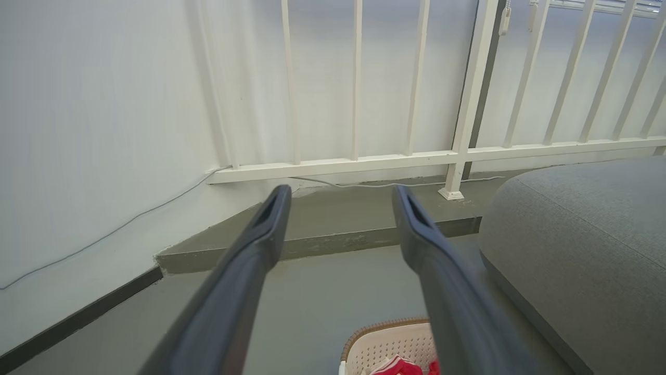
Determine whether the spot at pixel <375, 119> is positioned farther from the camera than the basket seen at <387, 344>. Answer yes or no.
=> yes
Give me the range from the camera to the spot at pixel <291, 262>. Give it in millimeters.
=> 787 millimeters
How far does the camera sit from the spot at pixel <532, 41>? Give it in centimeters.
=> 80.8 centimeters
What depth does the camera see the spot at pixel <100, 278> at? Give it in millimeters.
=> 607 millimeters
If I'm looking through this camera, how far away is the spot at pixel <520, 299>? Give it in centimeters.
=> 56.6 centimeters
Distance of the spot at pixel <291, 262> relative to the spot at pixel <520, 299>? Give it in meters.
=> 0.602 meters
